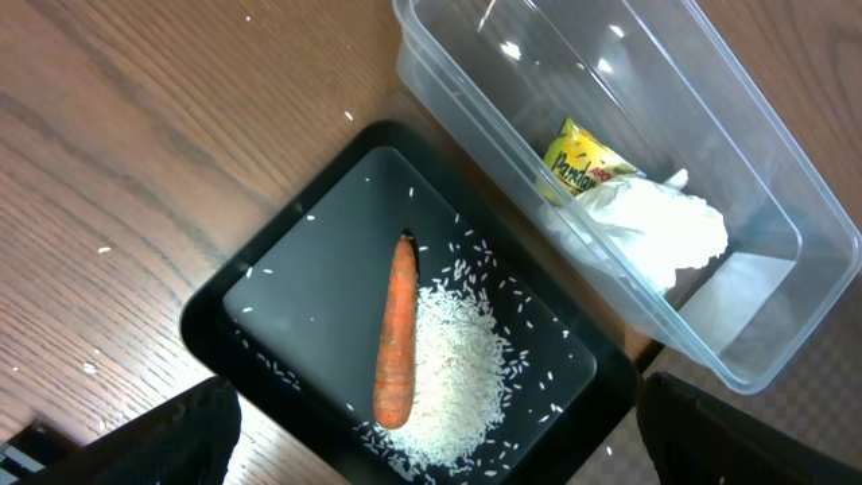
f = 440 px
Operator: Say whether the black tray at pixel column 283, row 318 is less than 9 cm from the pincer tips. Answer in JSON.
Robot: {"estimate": false}
